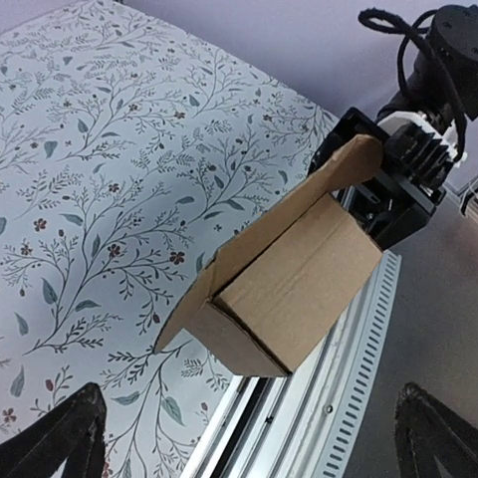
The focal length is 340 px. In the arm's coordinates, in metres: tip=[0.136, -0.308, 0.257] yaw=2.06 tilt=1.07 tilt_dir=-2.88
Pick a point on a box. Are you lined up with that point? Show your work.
Box: pixel (274, 289)
Spot straight below the gripper: (153, 423)
Offset right in the image ≈ 0.034 m
Offset up in the image ≈ 0.068 m
Image right, in the arm's axes = (cos(yaw), sin(yaw)) = (cos(2.06), sin(2.06)) = (-0.470, 0.883)
Image up, in the arm's axes = (-sin(yaw), cos(yaw)) = (-0.883, -0.470)
Move = offset right * image right + offset up * image up = 0.034 * (-0.470, 0.883) + 0.068 * (-0.883, -0.470) = (-0.076, -0.002) m
New position = tip + move = (0.136, -0.308) + (-0.076, -0.002) = (0.060, -0.310) m
Distance to move = sqrt((-0.076)^2 + (-0.002)^2) = 0.076 m
Lined up (within 0.02 m)? 0.076 >= 0.02, so no
